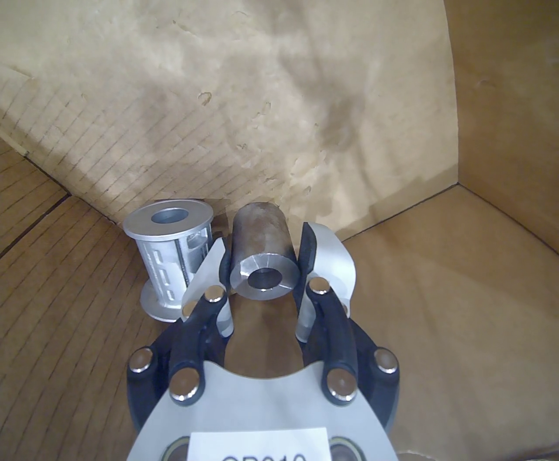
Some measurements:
distance camera the box wall seen at (261,87)
Maybe 10.1 cm.

From where this photo was taken, how far away is the silver flanged spool seen at (169,245)?
It's roughly 10.3 cm from the lens.

Compute the depth of the dark steel cylinder seen at (261,248) in camera coordinates.
The depth is 10.5 cm.

Distance from camera: which is greater, the spot at (368,46) or the spot at (153,288)?
Probably the spot at (153,288).

